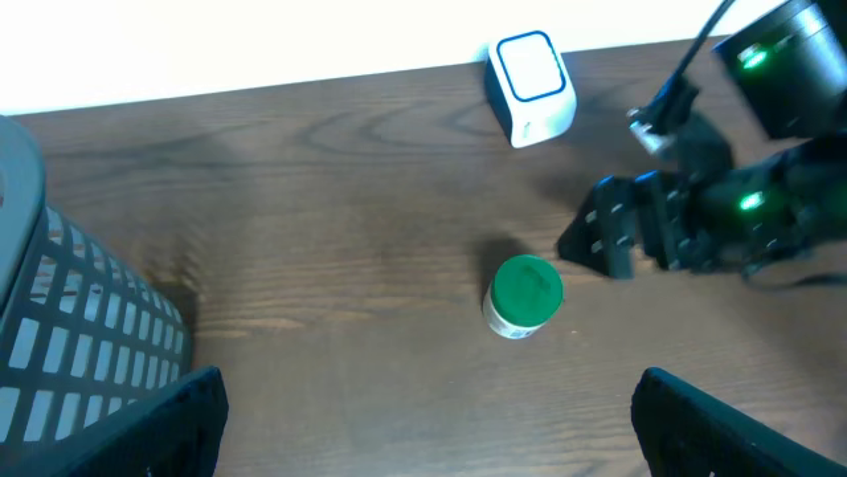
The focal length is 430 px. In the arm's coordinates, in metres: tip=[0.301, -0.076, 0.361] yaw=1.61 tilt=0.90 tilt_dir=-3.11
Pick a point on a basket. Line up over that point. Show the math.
Basket: pixel (95, 339)
Going straight down, the gripper lands at: (415, 430)
Gap right in the picture ~ -0.219 m
Gap up in the picture ~ 0.049 m
Picture right, in the arm's axes = (cos(yaw), sin(yaw)) = (cos(1.61), sin(1.61)) = (-0.039, 0.999)
Picture up, in the arm's axes = (-sin(yaw), cos(yaw)) = (-0.999, -0.039)
Move = gap right * picture right + gap up * picture up = -0.219 * (-0.039, 0.999) + 0.049 * (-0.999, -0.039) = (-0.040, -0.221) m
Target = tip + move = (0.301, -0.076) + (-0.040, -0.221) = (0.261, -0.297) m
Distance to move = sqrt((-0.040)**2 + (-0.221)**2) = 0.225 m
Already lined up (within 0.02 m)? 0.225 >= 0.02, so no
